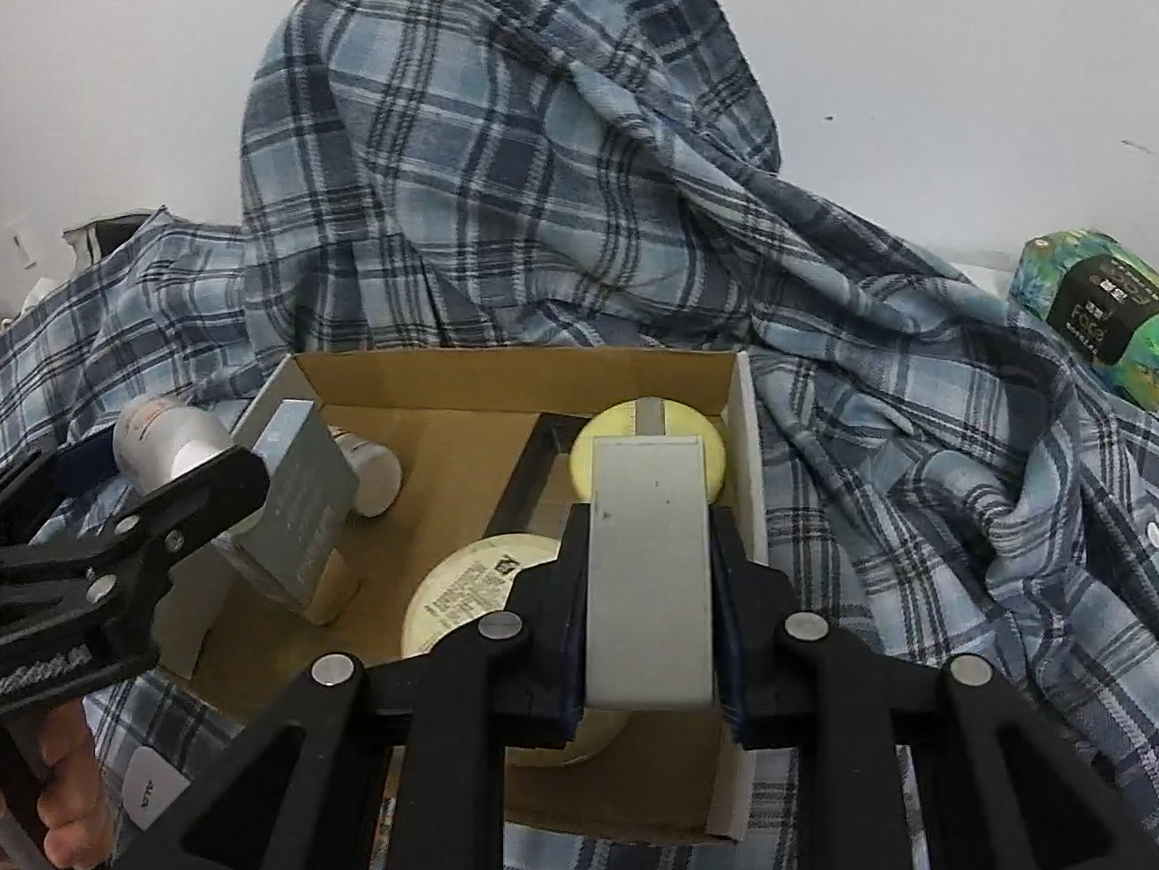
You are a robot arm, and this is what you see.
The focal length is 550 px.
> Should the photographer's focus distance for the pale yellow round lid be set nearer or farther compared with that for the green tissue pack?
nearer
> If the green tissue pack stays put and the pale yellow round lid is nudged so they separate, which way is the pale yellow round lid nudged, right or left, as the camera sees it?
left
